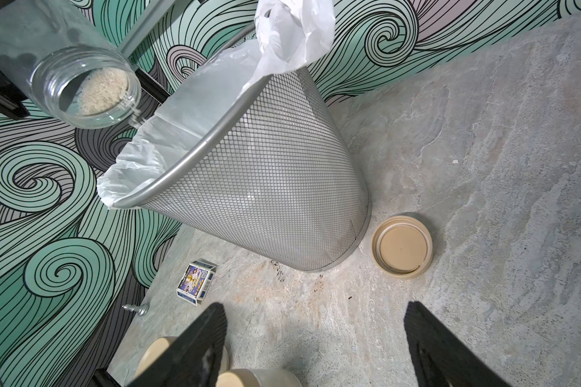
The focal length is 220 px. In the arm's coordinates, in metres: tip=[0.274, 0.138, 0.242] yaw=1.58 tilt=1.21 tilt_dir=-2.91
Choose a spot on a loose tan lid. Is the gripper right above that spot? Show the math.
Loose tan lid: at (402, 246)
Going straight down, the gripper lands at: (415, 359)
Gap right in the image: about 0.017 m (measured in the arm's xy plane; from this camera angle, the point appears left of the landing spot)
Gap up in the image: about 0.125 m
Image right, in the arm's axes = (cos(yaw), sin(yaw)) = (cos(1.58), sin(1.58)) = (-0.009, 1.000)
Image up, in the arm's axes = (-sin(yaw), cos(yaw)) = (-1.000, -0.009)
Move = gap right * image right + gap up * image up = 0.017 * (-0.009, 1.000) + 0.125 * (-1.000, -0.009) = (-0.125, 0.016) m
New position = tip + move = (0.274, 0.138) + (-0.125, 0.016) = (0.149, 0.154) m
Distance to move = sqrt((-0.125)^2 + 0.016^2) = 0.126 m
Lined up (within 0.02 m)? 0.126 >= 0.02, so no
